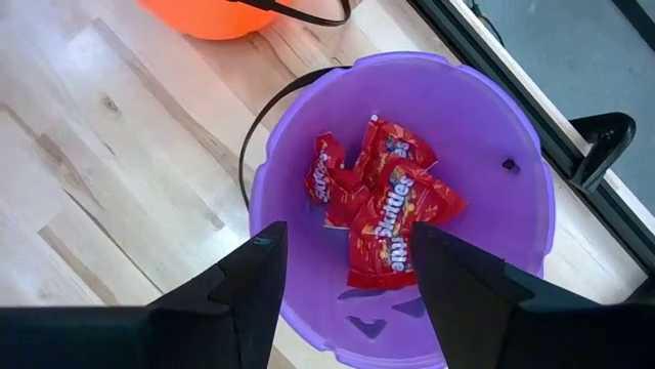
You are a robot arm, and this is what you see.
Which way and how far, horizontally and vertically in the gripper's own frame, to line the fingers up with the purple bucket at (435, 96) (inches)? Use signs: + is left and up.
-2.4, 1.2
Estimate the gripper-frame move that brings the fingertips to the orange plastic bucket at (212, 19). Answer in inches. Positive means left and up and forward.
3.8, 3.2, 7.1
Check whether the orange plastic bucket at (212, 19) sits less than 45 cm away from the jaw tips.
yes
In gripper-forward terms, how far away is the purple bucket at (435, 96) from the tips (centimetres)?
12.5
